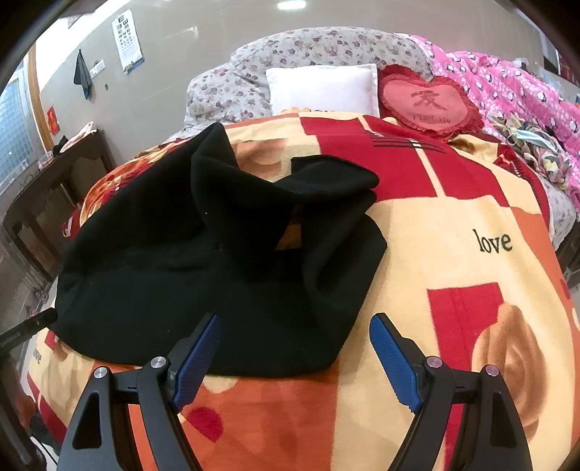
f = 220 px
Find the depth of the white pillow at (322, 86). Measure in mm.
595mm.
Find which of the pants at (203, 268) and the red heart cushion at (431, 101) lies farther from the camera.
The red heart cushion.
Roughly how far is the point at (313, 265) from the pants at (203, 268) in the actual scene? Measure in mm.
122mm.
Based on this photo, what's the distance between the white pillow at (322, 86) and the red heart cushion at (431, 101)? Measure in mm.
392mm.
